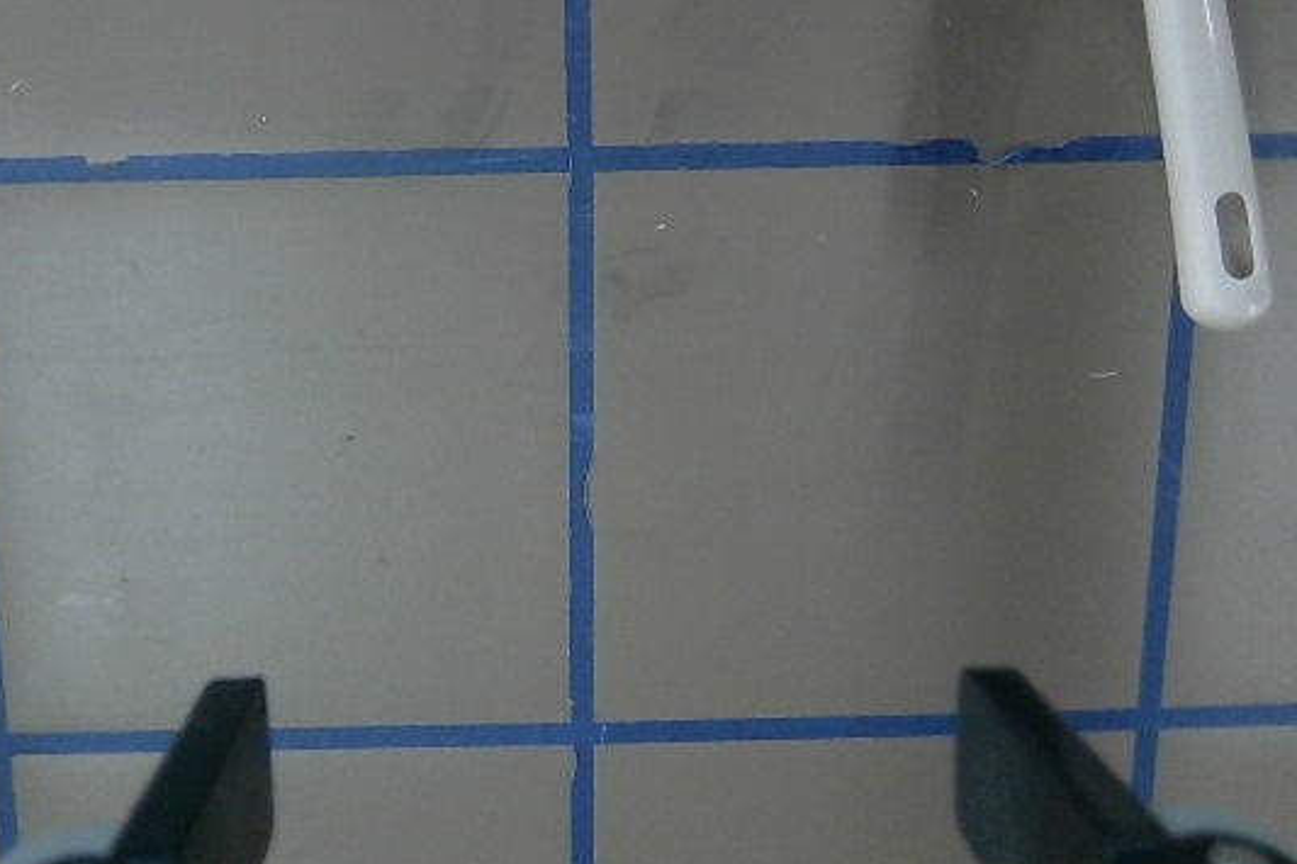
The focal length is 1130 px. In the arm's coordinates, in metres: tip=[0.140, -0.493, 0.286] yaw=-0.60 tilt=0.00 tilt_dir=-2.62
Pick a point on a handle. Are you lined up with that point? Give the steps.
Handle: at (1213, 193)
Going straight down, the gripper lands at: (557, 365)
Gap right in the picture ≈ 0.210 m
Gap up in the picture ≈ 0.065 m
Picture right, in the arm's axes = (cos(yaw), sin(yaw)) = (cos(-0.60), sin(-0.60)) = (0.825, -0.565)
Picture up, in the arm's axes = (-sin(yaw), cos(yaw)) = (0.565, 0.825)
Move = gap right × picture right + gap up × picture up = 0.210 × (0.825, -0.565) + 0.065 × (0.565, 0.825) = (0.210, -0.065) m
Target = tip + move = (0.140, -0.493) + (0.210, -0.065) = (0.350, -0.558) m
Distance to move = √(0.210² + (-0.065)²) = 0.220 m
Lined up (within 0.02 m)? 0.220 ≥ 0.02, so no
